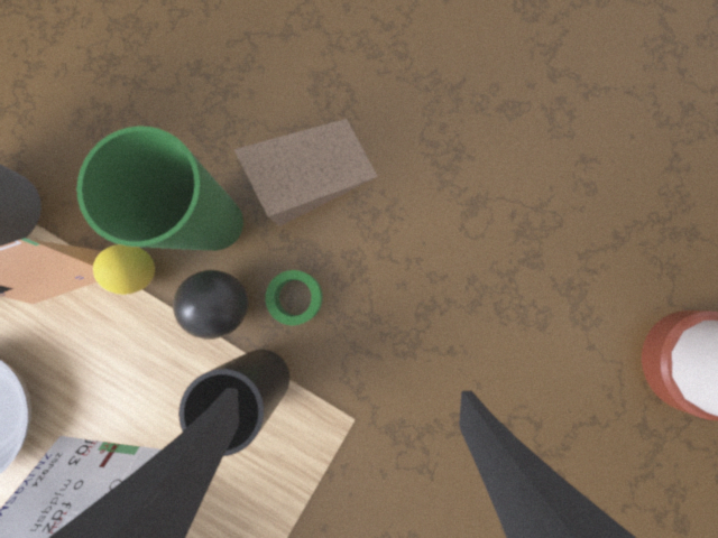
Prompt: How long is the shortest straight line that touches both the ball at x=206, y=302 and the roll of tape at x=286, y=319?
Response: 0.5 inches

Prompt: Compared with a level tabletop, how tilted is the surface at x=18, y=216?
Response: 81 deg

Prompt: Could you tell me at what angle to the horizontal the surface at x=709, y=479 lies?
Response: 0 deg

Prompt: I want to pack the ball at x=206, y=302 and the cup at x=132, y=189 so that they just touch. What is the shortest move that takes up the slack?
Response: 0.7 inches

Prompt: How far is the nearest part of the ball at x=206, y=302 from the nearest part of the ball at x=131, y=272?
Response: 1.3 inches

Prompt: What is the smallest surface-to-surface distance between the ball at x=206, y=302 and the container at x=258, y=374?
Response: 0.8 inches

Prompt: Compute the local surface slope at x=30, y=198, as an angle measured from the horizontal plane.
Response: 80 deg

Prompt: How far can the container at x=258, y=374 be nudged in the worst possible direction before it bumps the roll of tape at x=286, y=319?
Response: 1.1 inches

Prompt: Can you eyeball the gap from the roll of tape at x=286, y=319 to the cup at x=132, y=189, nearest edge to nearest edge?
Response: 2.0 inches

